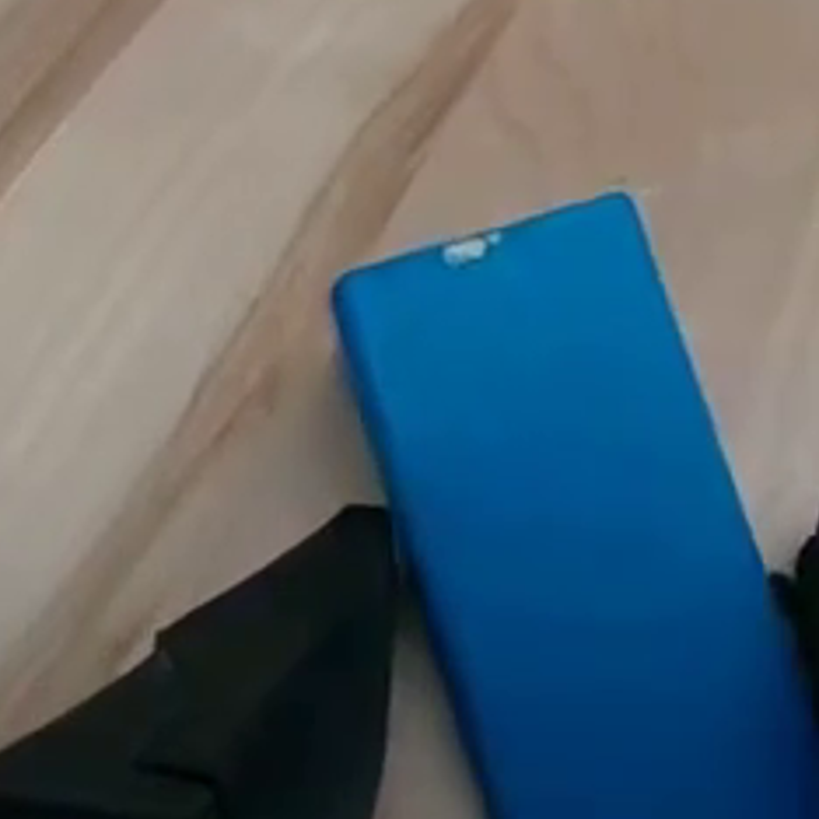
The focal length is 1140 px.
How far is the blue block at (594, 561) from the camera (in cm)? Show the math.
Actual size ≈ 2.8 cm
Opposite edges: (428, 615), (741, 515)
Size in the image = √((741 − 428)² + (615 − 515)²) = 329 px
Distance = focal length × actual size ÷ size in the image = 1140 × 2.8 ÷ 329 = 9.7 cm
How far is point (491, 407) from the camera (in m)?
0.098
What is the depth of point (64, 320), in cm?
12.5
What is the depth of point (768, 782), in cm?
9.3
